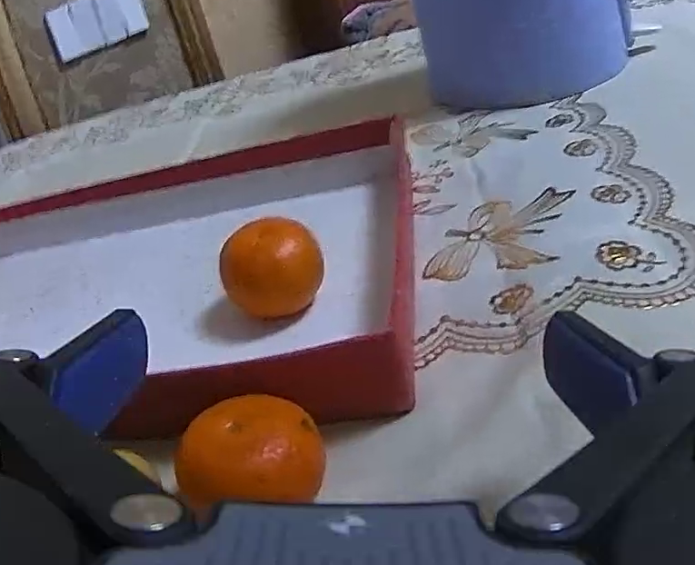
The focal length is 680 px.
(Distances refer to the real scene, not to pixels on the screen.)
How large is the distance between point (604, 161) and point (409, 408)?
0.179 m

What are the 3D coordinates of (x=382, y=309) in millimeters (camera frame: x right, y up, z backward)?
(14, -11, -268)

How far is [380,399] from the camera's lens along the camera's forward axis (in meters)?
0.214

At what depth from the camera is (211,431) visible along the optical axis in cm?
18.8

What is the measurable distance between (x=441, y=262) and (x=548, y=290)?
0.056 m

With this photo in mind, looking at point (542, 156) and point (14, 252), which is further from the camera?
point (14, 252)

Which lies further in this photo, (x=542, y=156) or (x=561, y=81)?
(x=561, y=81)

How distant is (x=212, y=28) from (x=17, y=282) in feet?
3.111

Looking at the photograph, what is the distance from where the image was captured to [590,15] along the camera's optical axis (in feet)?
1.307

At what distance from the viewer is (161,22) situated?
43.51 inches

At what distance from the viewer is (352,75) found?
588mm

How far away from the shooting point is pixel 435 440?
20.4cm

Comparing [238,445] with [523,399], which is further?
[523,399]

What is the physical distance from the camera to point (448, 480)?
0.188m

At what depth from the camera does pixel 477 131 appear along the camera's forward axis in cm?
39.8

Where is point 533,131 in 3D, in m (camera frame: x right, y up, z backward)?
(0.108, 0.085, -0.375)

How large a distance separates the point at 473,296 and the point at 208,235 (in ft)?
0.548

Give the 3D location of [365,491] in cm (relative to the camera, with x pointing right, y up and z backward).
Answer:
(0.5, -6.3, -19.5)

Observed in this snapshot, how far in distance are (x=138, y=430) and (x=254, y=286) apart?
7.4cm

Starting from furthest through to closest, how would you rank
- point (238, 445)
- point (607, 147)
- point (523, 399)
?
point (607, 147) → point (523, 399) → point (238, 445)

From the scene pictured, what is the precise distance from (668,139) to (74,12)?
3.262 feet

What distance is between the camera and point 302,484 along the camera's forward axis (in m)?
0.183

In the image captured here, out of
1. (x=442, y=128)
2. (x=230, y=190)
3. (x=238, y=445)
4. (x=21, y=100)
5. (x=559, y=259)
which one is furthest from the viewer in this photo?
(x=21, y=100)
